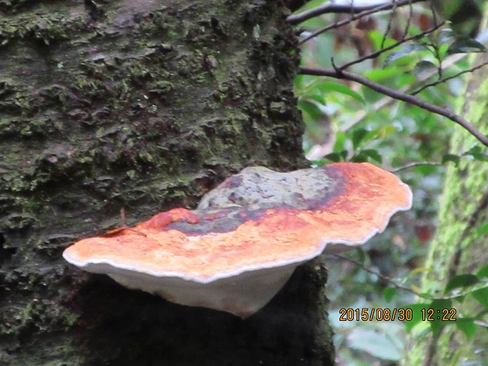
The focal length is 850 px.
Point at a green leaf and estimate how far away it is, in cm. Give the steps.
Location: (337, 88)
Endpoints: (312, 84), (364, 99)
Size in pixels = sqrt((364 - 312)^2 + (99 - 84)^2) = 54 px
Actual size ≈ 4.5 cm
Depth = focal length * actual size / size in pixels = 850 * 4.5 / 54 = 70.8 cm
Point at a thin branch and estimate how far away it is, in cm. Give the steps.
Location: (390, 47)
Endpoints: (339, 69), (443, 24)
Size in pixels = sqrt((443 - 339)^2 + (69 - 24)^2) = 113 px
Actual size ≈ 8.0 cm
Depth = focal length * actual size / size in pixels = 850 * 8.0 / 113 = 60.2 cm
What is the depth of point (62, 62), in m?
0.50
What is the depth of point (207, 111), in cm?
51.5
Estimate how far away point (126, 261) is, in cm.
42.3
